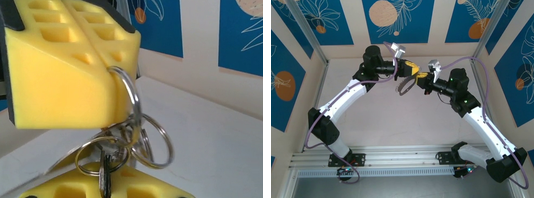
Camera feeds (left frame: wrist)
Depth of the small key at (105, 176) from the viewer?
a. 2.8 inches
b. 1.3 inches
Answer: a.
